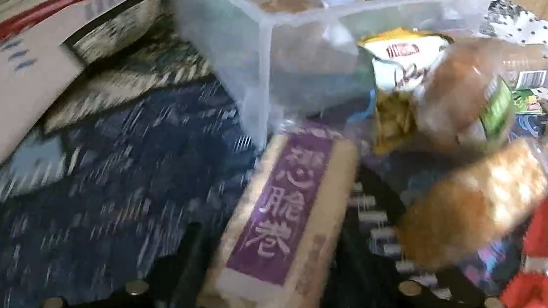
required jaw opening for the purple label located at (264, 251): 0.019 m.
